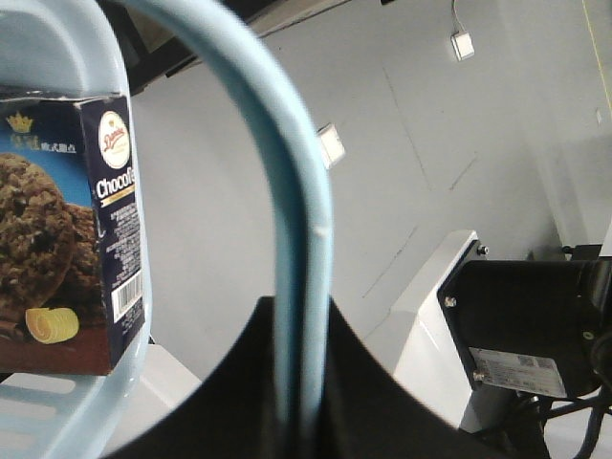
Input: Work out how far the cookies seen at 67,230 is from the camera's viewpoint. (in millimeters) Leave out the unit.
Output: 214
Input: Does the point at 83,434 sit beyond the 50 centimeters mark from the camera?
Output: No.
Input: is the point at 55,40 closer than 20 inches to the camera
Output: Yes.
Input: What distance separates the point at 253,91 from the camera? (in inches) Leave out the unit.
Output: 3.0
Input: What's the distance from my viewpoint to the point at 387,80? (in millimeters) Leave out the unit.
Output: 1966
